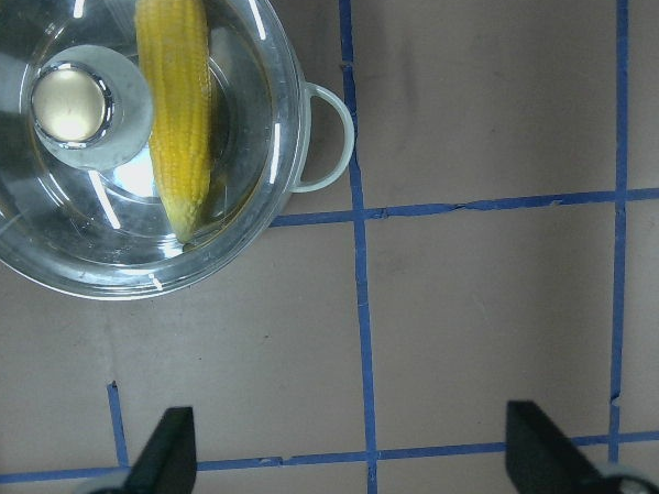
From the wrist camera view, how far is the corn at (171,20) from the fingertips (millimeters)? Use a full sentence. Distance from the claw tips to the corn at (171,20) is estimated at 287 mm.
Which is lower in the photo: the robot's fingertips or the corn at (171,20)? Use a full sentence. In the photo, the robot's fingertips appear lower than the corn at (171,20).
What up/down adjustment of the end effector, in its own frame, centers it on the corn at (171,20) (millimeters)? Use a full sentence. For the arm to point straight at the corn at (171,20), its up/down shift in the gripper's frame is 179 mm up.
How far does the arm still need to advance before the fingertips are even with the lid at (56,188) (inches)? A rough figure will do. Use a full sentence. Counting only the direction the gripper points, the lid at (56,188) is ahead of the jaw tips by 9 in.
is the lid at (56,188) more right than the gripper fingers Nope
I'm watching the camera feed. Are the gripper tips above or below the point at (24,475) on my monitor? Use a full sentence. In the picture, the gripper tips are above the point at (24,475).
